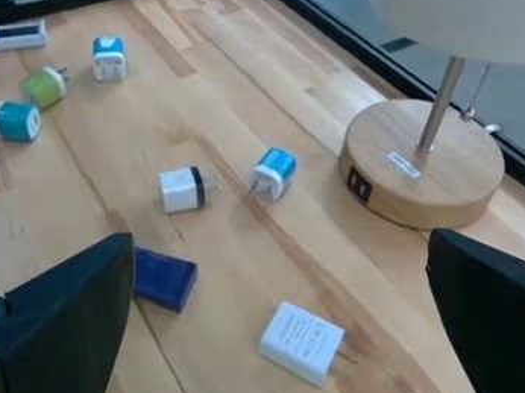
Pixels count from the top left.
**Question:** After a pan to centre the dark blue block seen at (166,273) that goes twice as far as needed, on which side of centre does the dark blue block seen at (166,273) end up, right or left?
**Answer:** right

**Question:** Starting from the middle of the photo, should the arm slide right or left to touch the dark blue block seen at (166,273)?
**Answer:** left

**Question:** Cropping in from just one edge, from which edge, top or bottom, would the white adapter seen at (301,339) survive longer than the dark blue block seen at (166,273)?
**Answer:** top

